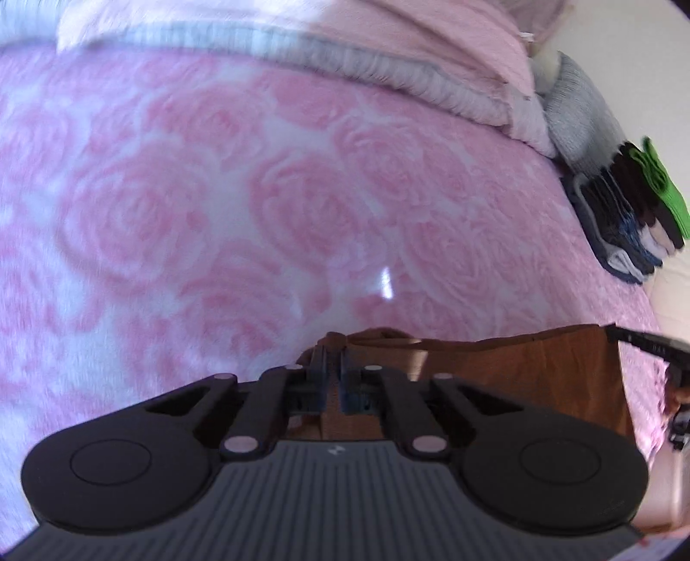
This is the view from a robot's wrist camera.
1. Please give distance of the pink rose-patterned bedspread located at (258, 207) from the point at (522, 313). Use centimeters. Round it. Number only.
27
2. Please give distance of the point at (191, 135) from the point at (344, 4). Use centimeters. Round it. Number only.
27
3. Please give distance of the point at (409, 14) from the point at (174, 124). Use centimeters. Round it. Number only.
34
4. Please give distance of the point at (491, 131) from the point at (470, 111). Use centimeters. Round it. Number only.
9
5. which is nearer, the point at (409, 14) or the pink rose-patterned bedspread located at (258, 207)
pink rose-patterned bedspread located at (258, 207)
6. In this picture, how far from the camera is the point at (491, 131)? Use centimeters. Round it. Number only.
55
